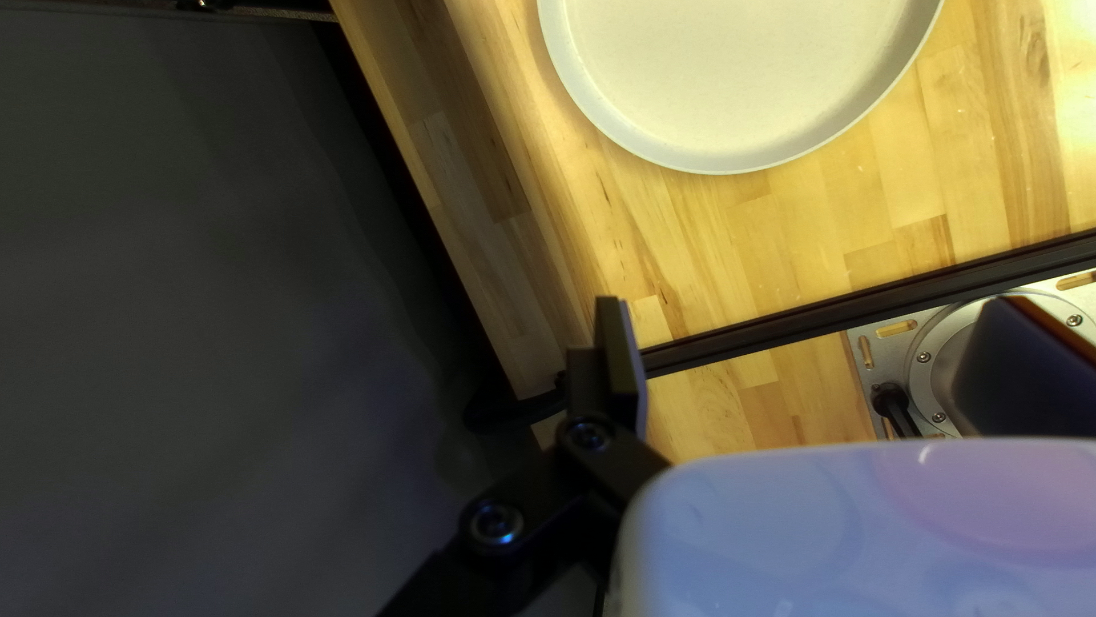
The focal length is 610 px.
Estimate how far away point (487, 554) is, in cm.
8.8
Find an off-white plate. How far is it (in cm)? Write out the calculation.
Pixel: (721, 84)
Edge pixels: (565, 87), (891, 87)
Size in pixels = 891 − 565 = 326 px
Real size ≈ 21.4 cm
Distance = focal length × real size ÷ size in pixels = 610 × 21.4 ÷ 326 = 40.0 cm
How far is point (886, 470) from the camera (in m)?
0.074
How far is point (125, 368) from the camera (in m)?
0.344
